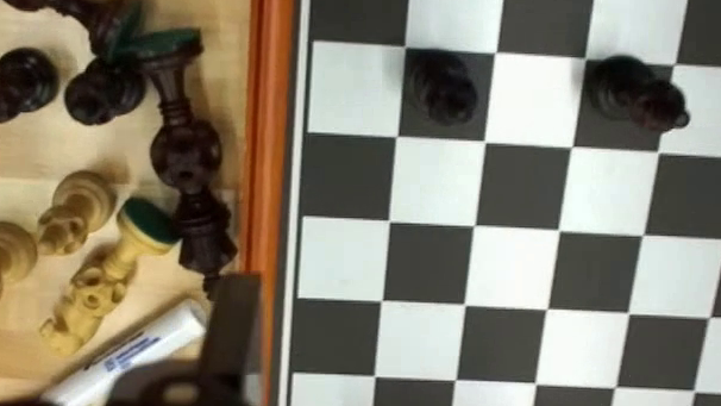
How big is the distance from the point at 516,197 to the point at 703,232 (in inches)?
3.54

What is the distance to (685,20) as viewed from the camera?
375mm

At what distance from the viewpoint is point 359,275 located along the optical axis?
1.328 feet

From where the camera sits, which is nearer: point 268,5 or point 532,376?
point 268,5

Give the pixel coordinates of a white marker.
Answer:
(131, 357)

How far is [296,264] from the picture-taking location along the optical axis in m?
0.40

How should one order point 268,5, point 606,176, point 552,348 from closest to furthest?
point 268,5
point 606,176
point 552,348

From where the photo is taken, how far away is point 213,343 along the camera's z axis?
0.13 metres

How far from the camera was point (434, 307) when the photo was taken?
41.1 centimetres

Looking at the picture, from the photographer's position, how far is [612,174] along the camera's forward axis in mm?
393

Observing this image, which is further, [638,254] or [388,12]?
[638,254]

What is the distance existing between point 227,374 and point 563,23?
0.29 meters

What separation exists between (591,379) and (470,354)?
6.2 cm

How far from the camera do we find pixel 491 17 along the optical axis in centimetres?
36.9

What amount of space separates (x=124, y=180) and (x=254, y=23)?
98 mm

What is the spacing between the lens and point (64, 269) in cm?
41.7

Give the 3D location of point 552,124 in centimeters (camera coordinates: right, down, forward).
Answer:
(8.4, -3.4, 38.5)

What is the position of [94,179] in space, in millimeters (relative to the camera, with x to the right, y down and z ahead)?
(-122, -11, 399)
